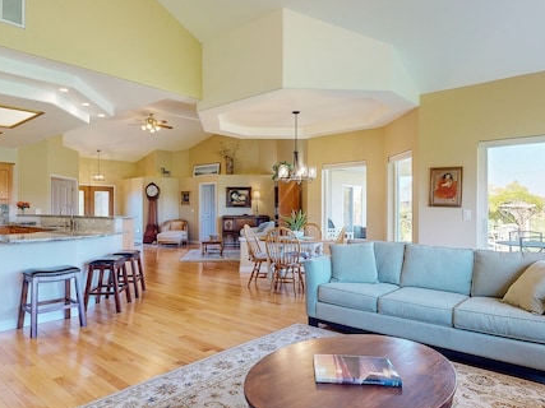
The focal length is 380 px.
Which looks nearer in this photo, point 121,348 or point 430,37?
point 121,348

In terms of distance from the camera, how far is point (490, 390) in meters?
2.67

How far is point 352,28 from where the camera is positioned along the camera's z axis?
4612mm

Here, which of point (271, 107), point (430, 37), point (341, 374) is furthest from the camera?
point (271, 107)

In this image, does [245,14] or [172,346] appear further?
[245,14]

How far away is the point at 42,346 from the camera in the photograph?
131 inches

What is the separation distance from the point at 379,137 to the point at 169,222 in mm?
7564

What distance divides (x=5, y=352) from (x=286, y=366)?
2716 millimetres

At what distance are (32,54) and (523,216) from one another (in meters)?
5.85

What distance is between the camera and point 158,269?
7.39 m

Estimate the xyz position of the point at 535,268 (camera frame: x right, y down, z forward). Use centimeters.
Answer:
(209, 52, 315)

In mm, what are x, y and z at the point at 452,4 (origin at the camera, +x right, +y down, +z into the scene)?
(1833, -2047, 4020)

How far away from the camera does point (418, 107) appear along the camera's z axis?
554 cm

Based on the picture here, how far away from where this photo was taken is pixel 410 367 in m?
2.03

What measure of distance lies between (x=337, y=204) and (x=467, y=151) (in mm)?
4062

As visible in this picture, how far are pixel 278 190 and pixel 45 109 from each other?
21.2 feet

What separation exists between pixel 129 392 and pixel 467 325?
2561mm

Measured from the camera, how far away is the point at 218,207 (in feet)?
37.4

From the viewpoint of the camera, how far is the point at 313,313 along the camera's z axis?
3937 mm

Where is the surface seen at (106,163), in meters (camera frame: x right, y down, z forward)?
(-5.71, -1.38, 12.69)

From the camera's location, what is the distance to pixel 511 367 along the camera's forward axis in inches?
115

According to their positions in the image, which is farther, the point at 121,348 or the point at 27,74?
the point at 27,74

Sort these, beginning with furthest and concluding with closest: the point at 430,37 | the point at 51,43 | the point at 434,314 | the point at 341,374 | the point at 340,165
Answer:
1. the point at 340,165
2. the point at 430,37
3. the point at 51,43
4. the point at 434,314
5. the point at 341,374
